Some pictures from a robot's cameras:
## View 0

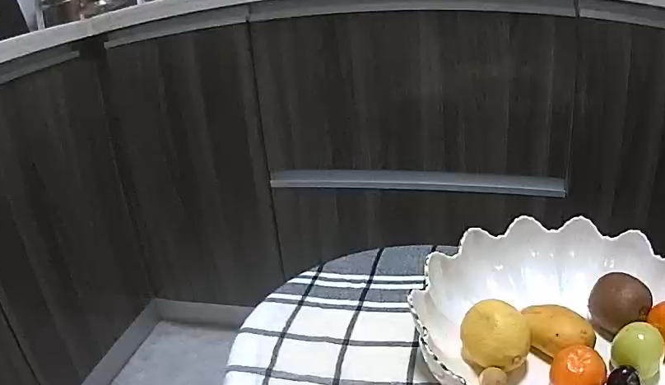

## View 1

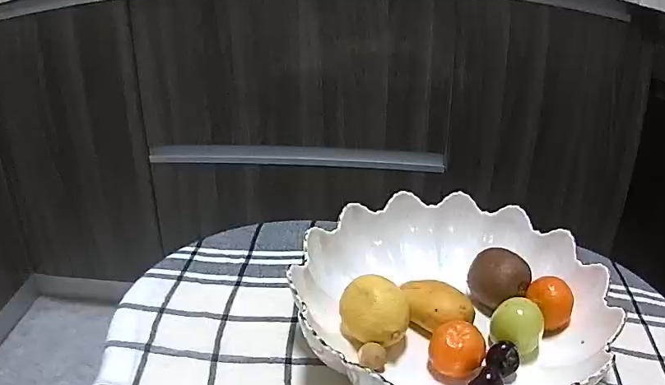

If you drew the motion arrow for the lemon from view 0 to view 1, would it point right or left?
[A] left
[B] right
[A]
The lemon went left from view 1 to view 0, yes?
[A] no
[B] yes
[A]
